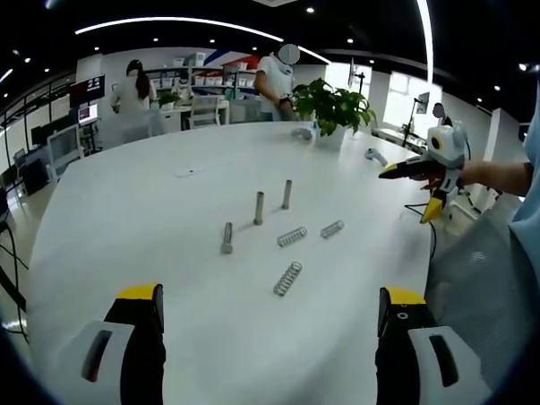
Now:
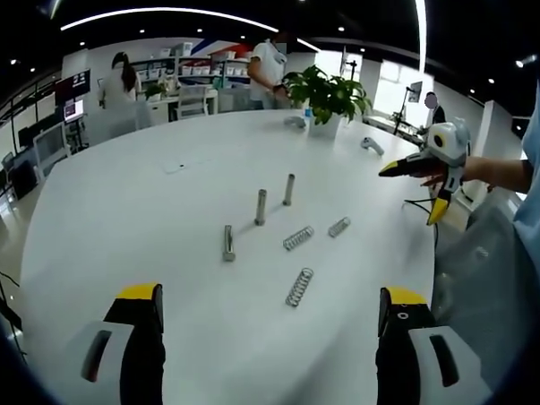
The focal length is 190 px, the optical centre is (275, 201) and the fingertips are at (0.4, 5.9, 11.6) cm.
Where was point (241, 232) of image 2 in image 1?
[240, 230]
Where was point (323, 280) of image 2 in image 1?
[313, 276]
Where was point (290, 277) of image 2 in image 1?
[280, 270]
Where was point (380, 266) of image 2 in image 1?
[372, 266]
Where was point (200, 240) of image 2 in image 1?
[202, 236]
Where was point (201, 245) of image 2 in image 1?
[203, 239]
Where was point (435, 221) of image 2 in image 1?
[430, 221]
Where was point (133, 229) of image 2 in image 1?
[143, 225]
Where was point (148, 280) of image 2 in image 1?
[149, 276]
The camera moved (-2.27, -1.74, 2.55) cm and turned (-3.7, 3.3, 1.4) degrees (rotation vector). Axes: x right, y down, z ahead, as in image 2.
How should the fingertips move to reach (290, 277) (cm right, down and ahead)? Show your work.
Same point in image 1: (280, 270)
Lens distortion: small
Without the rotation = (280, 270) rotated by (3.7, -3.3, -1.4) degrees = (271, 256)
Shift in y = 256 − 277 = -21 px
Pixels from centre = 256 − 201 = 55 px
Depth = (focal length × move down − pixels from centre × move ahead) ÷ shift = (190 × (-1.74) − 55 × 2.55) ÷ (-21) = (-330.6 − 140.25) ÷ (-21) = -470.85 ÷ (-21) = 22.4 cm
Right of the camera ≈ 1.9 cm
Down from the camera ≈ 9.5 cm
Offset = (right, down, depth) − fingertips = (1.9, 9.5, 22.4) − (0.4, 5.9, 11.6) = (1.5, 3.6, 10.8) cm
Between the fingers? no
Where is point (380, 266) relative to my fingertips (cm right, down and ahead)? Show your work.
Same point in image 1: (372, 266)
Lens distortion: too large to triangulate
Depth by eye ≈ 24.5 cm
Right of the camera ≈ 15.9 cm
Down from the camera ≈ 9.8 cm
Offset = (right, down, depth) − fingertips = (15.9, 9.8, 24.5) − (0.4, 5.9, 11.6) = (15.5, 3.9, 12.9) cm
Between the fingers? no
